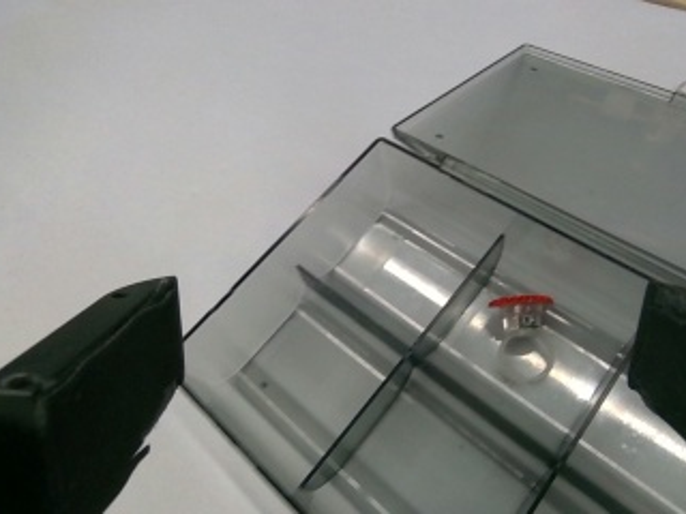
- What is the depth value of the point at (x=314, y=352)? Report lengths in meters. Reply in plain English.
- In camera coordinates, the point at (x=314, y=352) has a depth of 0.197 meters.
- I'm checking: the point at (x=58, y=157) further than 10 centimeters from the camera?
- Yes.
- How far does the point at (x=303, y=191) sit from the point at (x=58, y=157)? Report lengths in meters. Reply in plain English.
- The distance separating the point at (x=58, y=157) and the point at (x=303, y=191) is roughly 0.176 meters.
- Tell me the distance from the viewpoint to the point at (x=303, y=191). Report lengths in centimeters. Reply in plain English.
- The point at (x=303, y=191) sits 24.1 centimeters from the camera.
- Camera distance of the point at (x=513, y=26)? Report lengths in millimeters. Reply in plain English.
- The depth of the point at (x=513, y=26) is 262 millimeters.
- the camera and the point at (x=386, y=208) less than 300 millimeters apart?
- Yes.
